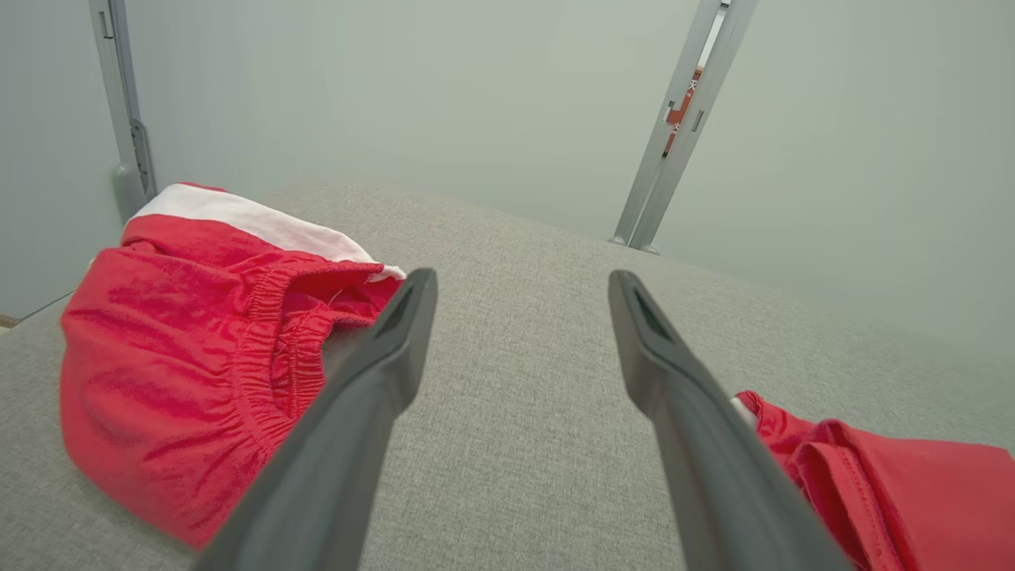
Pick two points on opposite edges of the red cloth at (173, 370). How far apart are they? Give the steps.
True size ~ 17.6 cm
Edge pixels: (92, 479), (289, 216)
Size in the image = sqrt((289 - 92)**2 + (479 - 216)**2) = 329 px
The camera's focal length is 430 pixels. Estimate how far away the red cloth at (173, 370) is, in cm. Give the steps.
Depth = focal length * true size / size in the image = 430 * 17.6 / 329 = 23.0 cm
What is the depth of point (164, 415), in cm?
17.2
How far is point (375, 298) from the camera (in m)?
0.303
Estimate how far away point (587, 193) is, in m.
0.816
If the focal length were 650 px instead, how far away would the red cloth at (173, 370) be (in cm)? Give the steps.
Depth = focal length * true size / size in the image = 650 * 17.6 / 329 = 34.8 cm
